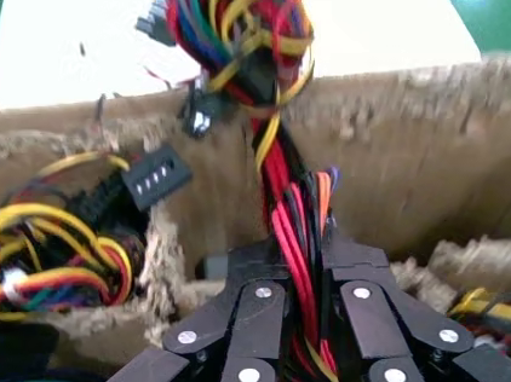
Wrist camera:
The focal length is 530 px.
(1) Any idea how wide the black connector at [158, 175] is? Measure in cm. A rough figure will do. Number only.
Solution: 2
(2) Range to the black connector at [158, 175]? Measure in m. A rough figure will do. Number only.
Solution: 0.19
